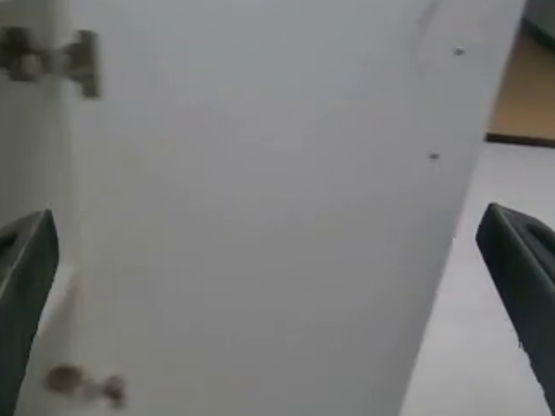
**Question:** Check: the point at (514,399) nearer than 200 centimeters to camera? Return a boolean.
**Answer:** true

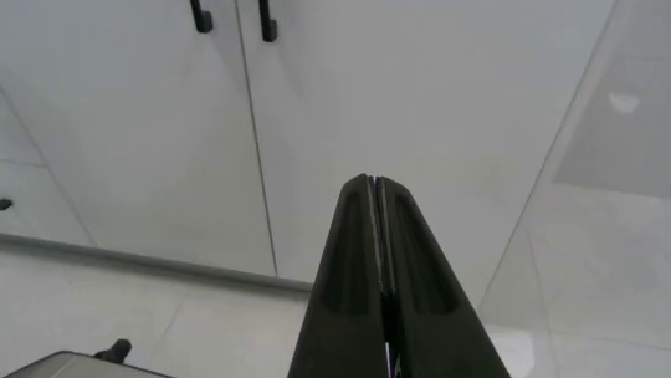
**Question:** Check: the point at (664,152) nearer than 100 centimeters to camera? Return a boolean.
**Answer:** true

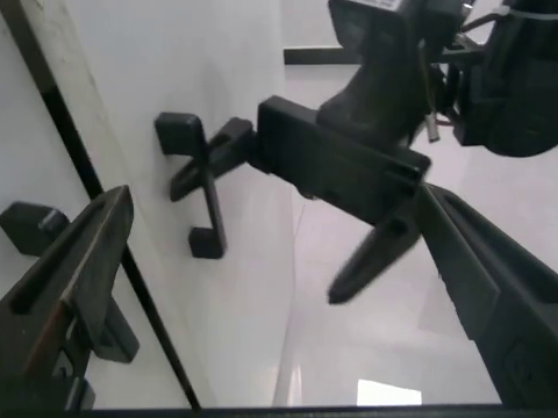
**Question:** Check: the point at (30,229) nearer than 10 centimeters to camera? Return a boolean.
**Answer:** false

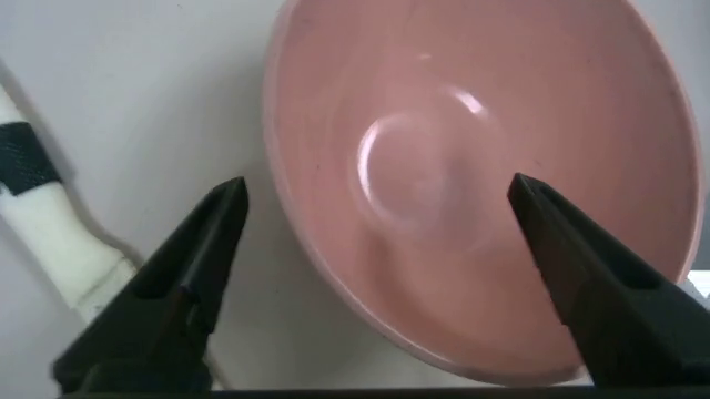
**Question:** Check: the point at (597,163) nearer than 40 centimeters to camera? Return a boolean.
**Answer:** true

